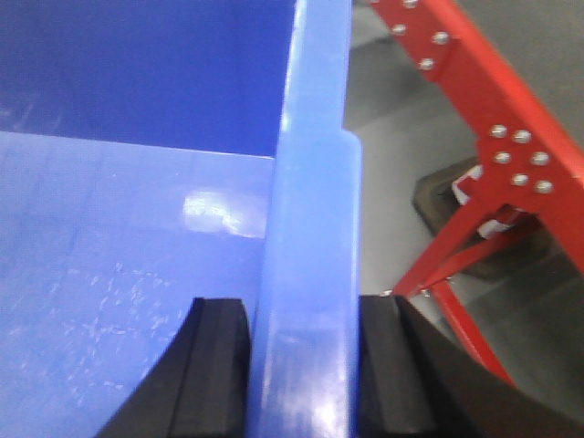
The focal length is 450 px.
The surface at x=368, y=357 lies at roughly 88 mm from the camera.
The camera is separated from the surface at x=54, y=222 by 293 mm.
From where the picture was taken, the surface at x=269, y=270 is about 98 mm away.
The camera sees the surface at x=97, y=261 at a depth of 271 mm.
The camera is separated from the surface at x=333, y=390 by 85 mm.
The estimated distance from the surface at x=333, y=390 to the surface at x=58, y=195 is 271 mm.
